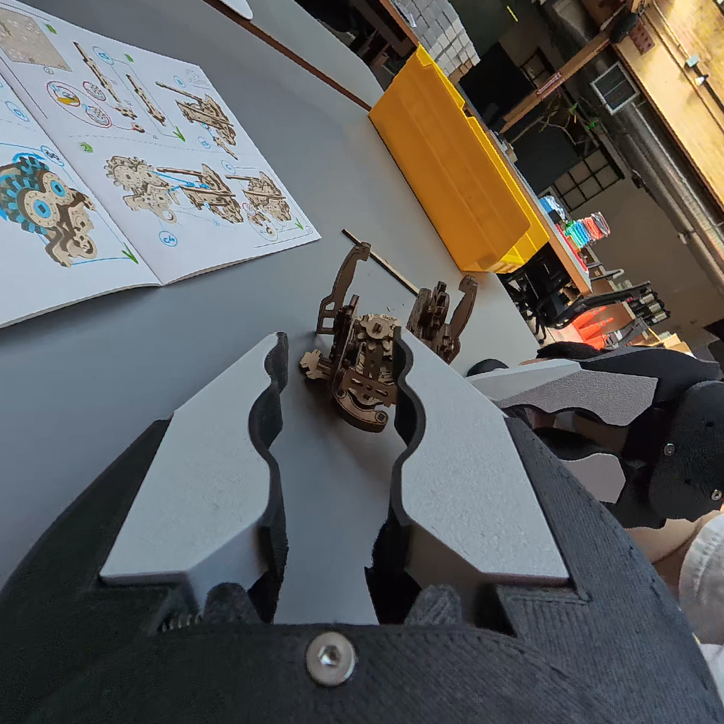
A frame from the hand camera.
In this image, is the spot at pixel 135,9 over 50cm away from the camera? Nope
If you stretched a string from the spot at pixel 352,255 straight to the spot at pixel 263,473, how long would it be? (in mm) About 126mm
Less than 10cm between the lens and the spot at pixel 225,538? Yep
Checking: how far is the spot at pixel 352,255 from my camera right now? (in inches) About 7.2in
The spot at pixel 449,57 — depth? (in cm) About 300.4cm
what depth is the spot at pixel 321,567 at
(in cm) About 16.3cm
